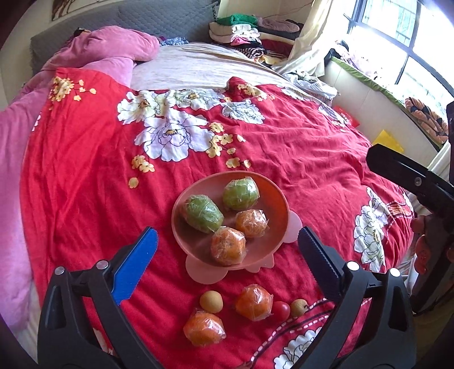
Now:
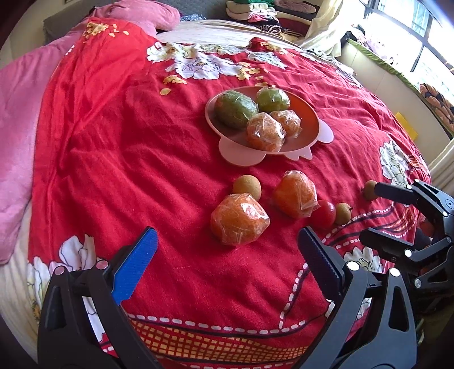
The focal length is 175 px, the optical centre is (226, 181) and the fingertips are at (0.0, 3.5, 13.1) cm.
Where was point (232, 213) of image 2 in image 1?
[197, 335]
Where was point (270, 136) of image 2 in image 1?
[232, 257]
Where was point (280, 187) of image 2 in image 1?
[238, 303]
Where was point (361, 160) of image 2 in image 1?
[331, 244]
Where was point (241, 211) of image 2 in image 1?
[203, 333]
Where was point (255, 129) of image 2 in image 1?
[217, 251]
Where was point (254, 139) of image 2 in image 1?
[217, 260]
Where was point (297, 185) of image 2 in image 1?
[251, 306]
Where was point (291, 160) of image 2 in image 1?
[252, 272]
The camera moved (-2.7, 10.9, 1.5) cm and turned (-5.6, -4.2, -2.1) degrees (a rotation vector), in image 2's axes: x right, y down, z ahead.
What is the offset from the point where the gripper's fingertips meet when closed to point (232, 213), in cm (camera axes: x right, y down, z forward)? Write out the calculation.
Match in image 1: (197, 335)
Lens distortion: too large to triangulate
Depth ≈ 11.5 cm
Right of the camera = (x − centre x) × depth ÷ focal length = (232 − 226) × 11.5 ÷ 175 = 0.4 cm
Down from the camera = (y − centre y) × depth ÷ focal length = (213 − 181) × 11.5 ÷ 175 = 2.1 cm
From the fingertips = (right, down, depth) − fingertips = (0.4, 2.1, 11.5) − (0.0, 3.5, 13.1) = (0.4, -1.4, -1.6) cm
Between the fingers? maybe
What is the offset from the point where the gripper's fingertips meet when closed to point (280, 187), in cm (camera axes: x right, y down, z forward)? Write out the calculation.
Match in image 1: (238, 303)
Lens distortion: too large to triangulate
Depth ≈ 15.0 cm
Right of the camera = (x − centre x) × depth ÷ focal length = (280 − 226) × 15.0 ÷ 175 = 4.6 cm
Down from the camera = (y − centre y) × depth ÷ focal length = (187 − 181) × 15.0 ÷ 175 = 0.5 cm
From the fingertips = (right, down, depth) − fingertips = (4.6, 0.5, 15.0) − (0.0, 3.5, 13.1) = (4.6, -3.0, 1.9) cm
Between the fingers? no
